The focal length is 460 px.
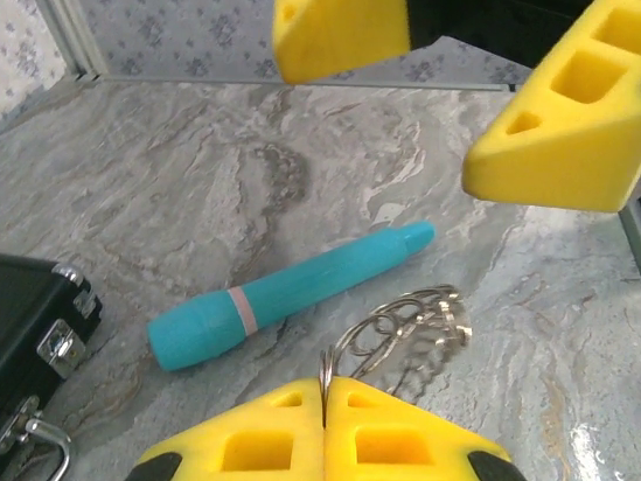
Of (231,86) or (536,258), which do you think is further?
(231,86)

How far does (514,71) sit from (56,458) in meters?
0.655

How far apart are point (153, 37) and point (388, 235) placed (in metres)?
0.547

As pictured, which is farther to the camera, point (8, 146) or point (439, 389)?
point (8, 146)

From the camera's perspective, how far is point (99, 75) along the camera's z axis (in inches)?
28.02

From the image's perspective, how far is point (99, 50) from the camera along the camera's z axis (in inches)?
28.64

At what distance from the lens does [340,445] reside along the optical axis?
0.066 m

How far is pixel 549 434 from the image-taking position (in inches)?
11.18

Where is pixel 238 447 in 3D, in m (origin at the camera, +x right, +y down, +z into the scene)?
(-0.013, 0.032, 0.071)

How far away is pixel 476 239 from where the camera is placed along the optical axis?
396 millimetres

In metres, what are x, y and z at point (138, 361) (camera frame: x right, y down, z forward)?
(-0.135, 0.090, 0.338)

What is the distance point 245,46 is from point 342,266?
467 mm

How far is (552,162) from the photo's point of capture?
94 mm

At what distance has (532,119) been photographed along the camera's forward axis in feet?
0.304

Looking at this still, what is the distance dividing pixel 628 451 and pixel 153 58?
0.760 metres

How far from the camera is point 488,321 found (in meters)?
0.341

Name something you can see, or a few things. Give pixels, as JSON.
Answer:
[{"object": "keyring", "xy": [403, 318]}]
